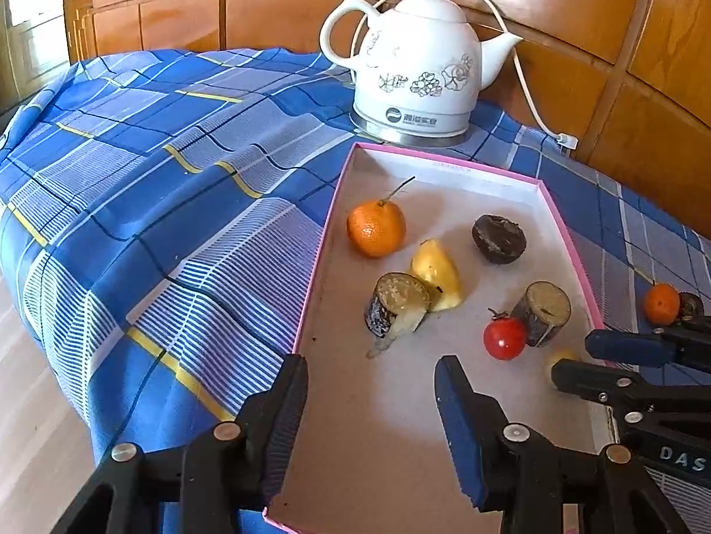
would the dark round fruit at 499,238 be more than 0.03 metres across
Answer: yep
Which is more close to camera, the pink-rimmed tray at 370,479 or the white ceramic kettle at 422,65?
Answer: the pink-rimmed tray
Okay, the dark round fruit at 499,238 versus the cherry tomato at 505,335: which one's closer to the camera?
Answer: the cherry tomato
